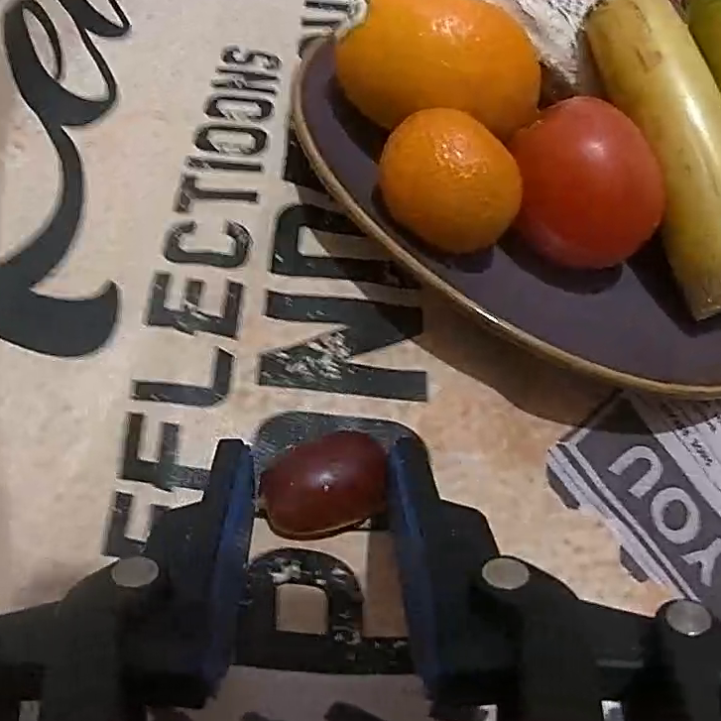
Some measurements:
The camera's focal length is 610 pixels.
Sorting the image centre and the red tomato @ (589, 172) by x descending, which comes first, the object or the centre?
the object

If a cover slid in from the right edge of the image, would the red tomato @ (589, 172) be hidden after or before the small orange @ (446, 176)?
before

